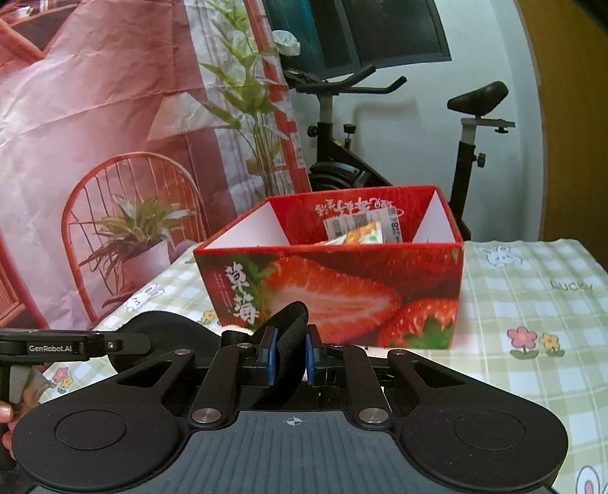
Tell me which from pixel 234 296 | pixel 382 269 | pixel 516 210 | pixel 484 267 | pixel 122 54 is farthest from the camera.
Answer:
pixel 516 210

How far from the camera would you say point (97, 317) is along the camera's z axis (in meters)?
0.562

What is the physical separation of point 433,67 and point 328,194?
1.015 meters

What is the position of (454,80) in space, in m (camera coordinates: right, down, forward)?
(0.695, -0.789, 0.866)

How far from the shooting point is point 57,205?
45.4cm

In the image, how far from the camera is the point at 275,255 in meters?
0.292

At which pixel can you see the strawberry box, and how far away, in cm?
(342, 289), 28.2 cm

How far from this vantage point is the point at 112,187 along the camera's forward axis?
0.557m

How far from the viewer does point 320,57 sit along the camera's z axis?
130.6 cm

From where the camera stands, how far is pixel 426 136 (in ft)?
3.518

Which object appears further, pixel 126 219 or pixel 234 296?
pixel 126 219

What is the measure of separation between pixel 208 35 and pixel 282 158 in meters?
0.531

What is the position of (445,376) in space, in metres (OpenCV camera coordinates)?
(0.044, 0.032, 0.068)

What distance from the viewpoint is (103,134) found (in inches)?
19.93

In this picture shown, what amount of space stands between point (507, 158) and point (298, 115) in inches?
38.29

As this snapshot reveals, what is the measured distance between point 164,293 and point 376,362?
532 millimetres

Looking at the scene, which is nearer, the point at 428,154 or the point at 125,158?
the point at 125,158

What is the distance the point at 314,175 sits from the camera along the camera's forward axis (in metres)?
1.190
